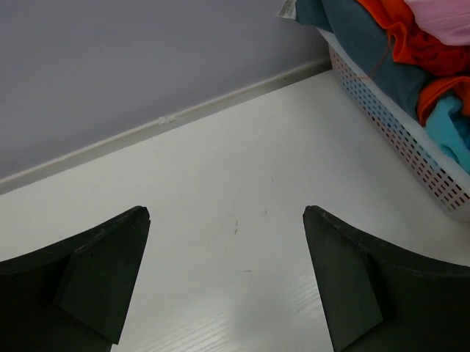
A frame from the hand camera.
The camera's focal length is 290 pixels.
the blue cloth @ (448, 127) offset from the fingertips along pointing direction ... 110 mm
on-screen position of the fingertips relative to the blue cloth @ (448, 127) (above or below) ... Below
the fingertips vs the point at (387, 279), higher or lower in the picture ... Higher
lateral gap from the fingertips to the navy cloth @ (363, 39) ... Right by 138 mm
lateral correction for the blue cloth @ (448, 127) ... Right by 191 mm
